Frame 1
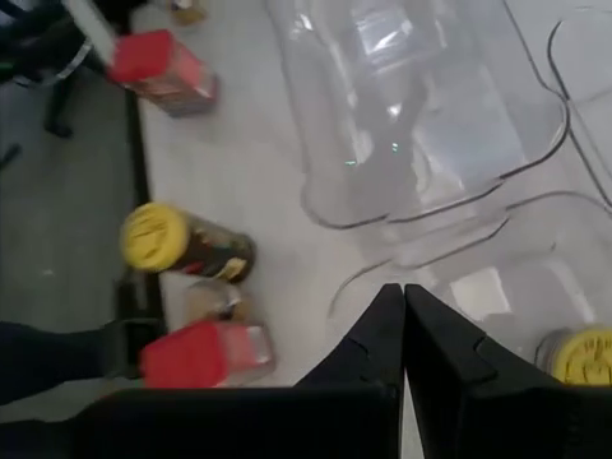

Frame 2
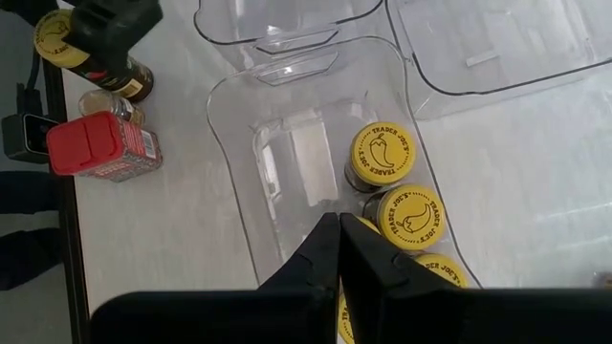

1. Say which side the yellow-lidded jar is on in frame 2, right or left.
Right
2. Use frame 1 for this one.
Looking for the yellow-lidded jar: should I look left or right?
Left
